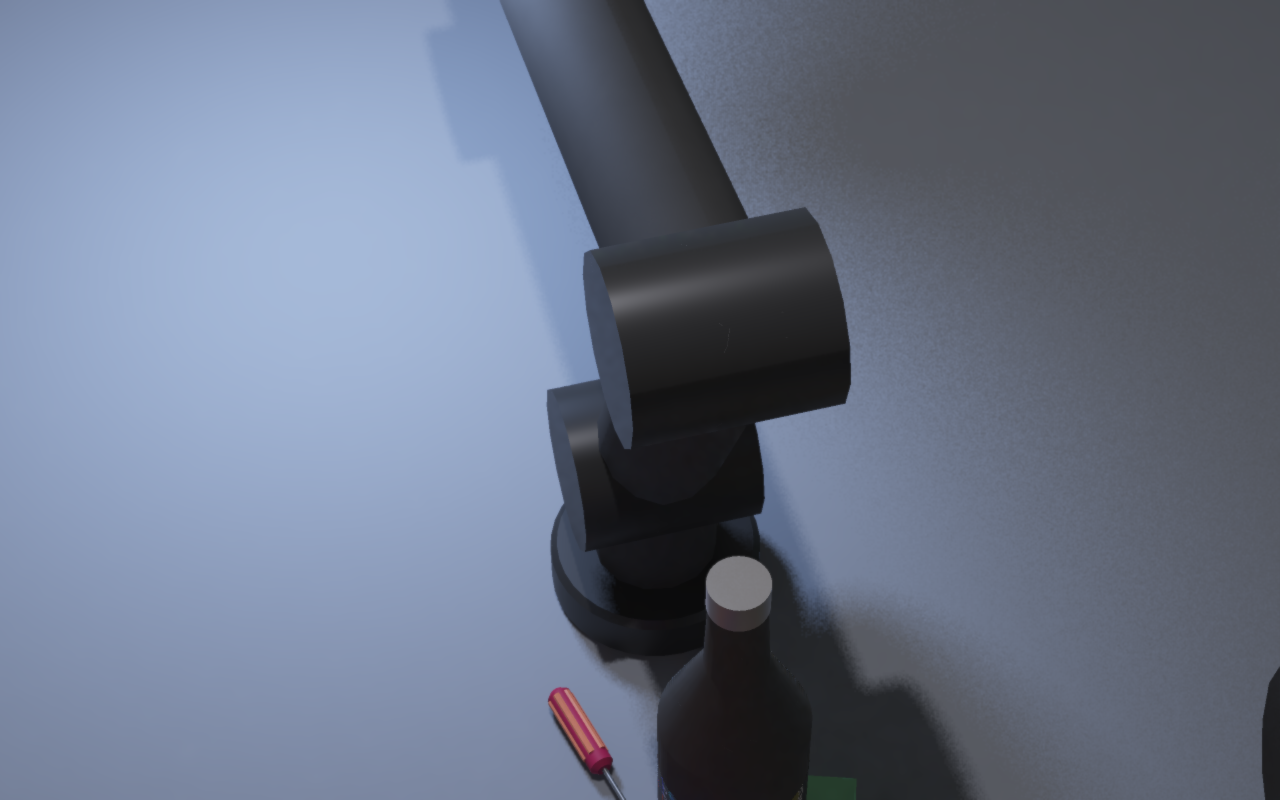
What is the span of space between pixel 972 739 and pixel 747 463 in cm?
21.3

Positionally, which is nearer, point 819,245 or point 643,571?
point 819,245

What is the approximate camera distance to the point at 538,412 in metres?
1.603

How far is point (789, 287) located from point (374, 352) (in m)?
0.555

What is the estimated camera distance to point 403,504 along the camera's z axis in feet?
5.117

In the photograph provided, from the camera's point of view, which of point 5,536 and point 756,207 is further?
point 756,207

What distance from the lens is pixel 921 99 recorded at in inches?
69.80

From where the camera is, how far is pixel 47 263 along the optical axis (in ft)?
5.534

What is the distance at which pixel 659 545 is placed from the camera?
1.443 m

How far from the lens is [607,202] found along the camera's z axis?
1216 millimetres

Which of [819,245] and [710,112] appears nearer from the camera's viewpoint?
[819,245]

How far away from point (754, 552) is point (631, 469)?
0.575 feet

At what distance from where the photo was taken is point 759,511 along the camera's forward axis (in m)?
1.428

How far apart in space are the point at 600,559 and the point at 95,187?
0.486 metres

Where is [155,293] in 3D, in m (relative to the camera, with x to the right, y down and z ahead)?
(-0.317, -0.070, 1.669)

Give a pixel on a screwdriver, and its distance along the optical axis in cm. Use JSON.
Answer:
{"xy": [582, 734], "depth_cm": 143.8}

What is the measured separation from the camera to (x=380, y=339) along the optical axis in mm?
1642

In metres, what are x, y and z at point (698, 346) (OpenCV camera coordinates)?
(0.026, -0.024, 1.127)
